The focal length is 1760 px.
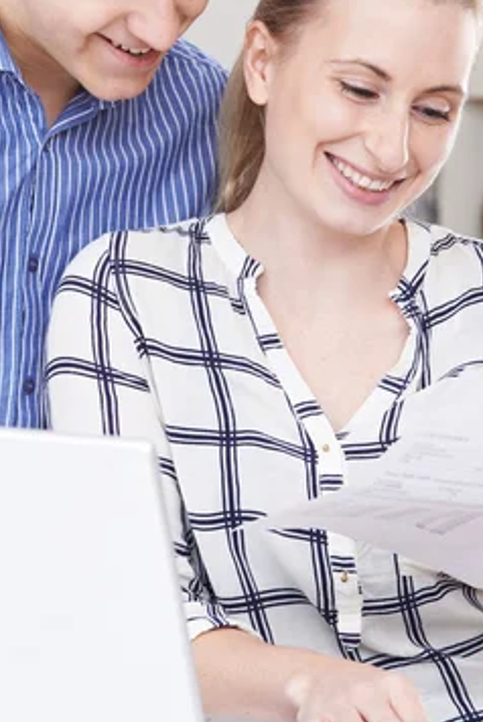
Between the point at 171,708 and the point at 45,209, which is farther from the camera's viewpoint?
the point at 45,209

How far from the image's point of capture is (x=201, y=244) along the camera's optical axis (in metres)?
1.67

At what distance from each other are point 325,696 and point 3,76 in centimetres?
87

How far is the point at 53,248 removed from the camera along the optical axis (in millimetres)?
1845

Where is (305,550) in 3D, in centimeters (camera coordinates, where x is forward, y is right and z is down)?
(153, 6, 16)

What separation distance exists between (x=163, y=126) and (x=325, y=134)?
38cm

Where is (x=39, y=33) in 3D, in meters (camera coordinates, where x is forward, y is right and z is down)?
(1.73, -0.20, -0.32)

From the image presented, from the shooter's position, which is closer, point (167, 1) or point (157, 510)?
point (157, 510)

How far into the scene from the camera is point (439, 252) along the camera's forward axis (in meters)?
1.68

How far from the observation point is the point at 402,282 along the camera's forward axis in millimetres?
1637

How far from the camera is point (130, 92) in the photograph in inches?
67.3

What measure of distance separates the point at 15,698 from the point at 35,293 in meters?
0.91

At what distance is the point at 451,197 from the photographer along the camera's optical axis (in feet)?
13.7

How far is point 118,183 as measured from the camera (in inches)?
74.1

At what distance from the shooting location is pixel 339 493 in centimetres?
115

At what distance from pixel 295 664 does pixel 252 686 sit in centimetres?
4

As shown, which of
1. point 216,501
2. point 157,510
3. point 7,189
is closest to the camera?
point 157,510

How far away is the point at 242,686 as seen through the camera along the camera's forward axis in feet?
4.35

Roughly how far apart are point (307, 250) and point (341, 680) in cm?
54

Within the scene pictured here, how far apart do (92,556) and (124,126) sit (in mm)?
1053

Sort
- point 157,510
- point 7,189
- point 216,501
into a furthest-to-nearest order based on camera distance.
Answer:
point 7,189 → point 216,501 → point 157,510

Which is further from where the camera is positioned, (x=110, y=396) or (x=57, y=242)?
(x=57, y=242)

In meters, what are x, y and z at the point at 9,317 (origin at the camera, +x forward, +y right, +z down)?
(1.84, -0.24, -0.05)
